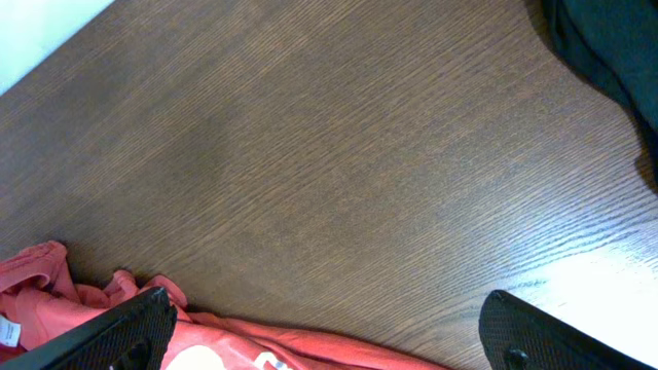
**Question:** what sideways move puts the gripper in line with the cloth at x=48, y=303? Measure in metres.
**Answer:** Maybe 0.241 metres to the left.

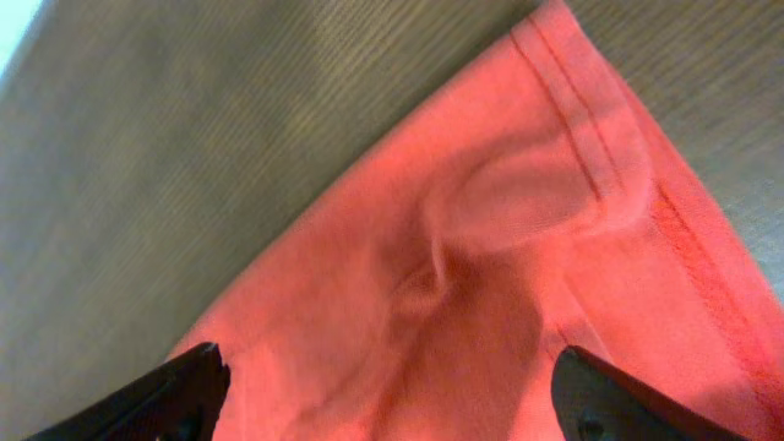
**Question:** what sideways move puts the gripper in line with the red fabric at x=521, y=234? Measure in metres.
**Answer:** Maybe 0.038 metres to the right.

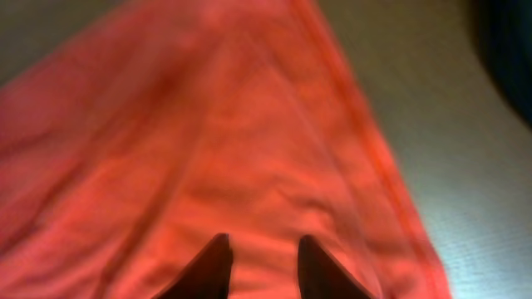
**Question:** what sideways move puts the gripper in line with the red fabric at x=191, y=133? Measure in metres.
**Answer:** Maybe 0.052 metres to the left.

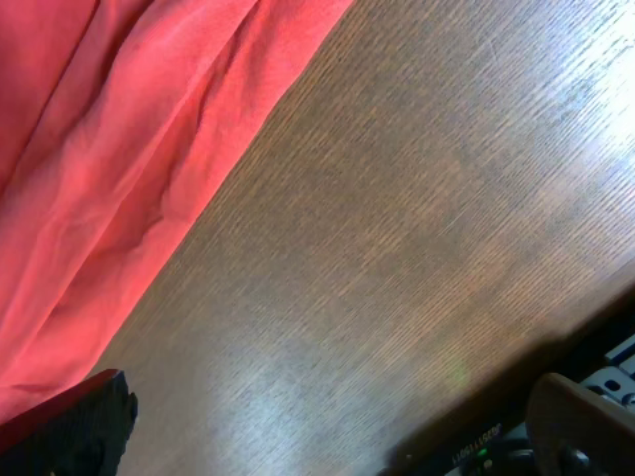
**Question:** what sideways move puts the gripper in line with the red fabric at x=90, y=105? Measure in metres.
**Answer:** Maybe 0.109 metres to the left.

